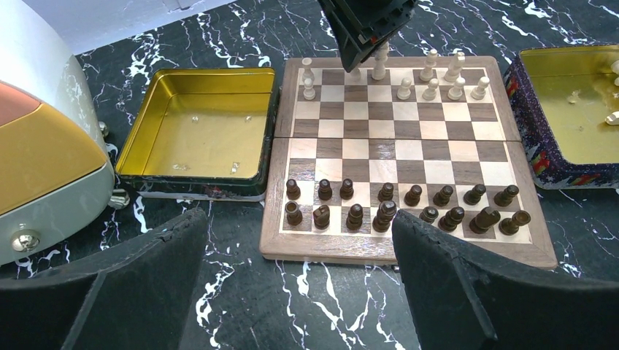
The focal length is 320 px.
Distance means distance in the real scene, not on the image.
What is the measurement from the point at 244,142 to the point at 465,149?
27.1 cm

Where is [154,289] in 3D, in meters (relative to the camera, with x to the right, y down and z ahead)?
(-0.046, 0.034, 0.096)

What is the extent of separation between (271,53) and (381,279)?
0.375 meters

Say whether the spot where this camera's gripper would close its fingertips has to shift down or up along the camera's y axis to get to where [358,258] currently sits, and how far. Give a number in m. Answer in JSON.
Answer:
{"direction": "down", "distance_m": 0.062}

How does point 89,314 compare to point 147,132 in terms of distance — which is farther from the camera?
point 147,132

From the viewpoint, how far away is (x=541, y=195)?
0.353 meters

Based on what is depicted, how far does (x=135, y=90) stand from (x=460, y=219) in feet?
1.599

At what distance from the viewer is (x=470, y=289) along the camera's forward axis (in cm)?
8.0

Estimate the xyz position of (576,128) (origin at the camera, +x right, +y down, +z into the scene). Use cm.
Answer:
(33.6, -6.1, 38.4)

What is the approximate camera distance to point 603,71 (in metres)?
0.419

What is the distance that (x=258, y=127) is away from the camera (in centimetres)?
42.8

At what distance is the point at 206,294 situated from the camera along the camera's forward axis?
1.089 ft

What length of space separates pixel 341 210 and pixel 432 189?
0.334ft

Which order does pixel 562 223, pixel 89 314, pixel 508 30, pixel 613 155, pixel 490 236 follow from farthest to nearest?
pixel 508 30, pixel 613 155, pixel 562 223, pixel 490 236, pixel 89 314

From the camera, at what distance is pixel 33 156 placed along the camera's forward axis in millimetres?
262

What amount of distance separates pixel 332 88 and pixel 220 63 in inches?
7.84

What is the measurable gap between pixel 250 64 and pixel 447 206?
1.162 feet

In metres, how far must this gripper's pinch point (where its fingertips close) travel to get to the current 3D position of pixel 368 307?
0.209

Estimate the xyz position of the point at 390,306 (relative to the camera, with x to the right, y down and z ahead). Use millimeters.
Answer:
(86, 128, 312)

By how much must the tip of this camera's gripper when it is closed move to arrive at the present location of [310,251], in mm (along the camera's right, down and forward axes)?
(9, 57, 171)

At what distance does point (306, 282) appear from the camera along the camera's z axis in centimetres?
33.0

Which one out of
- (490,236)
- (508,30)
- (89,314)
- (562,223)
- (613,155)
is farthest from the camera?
(508,30)

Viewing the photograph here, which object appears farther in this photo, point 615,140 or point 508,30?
point 508,30

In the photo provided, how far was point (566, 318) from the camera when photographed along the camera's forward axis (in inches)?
2.05

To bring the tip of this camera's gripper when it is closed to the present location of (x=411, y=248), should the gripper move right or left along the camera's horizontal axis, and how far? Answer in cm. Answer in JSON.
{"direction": "right", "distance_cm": 4.4}

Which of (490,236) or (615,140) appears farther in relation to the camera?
(615,140)

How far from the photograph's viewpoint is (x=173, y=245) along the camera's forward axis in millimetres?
110
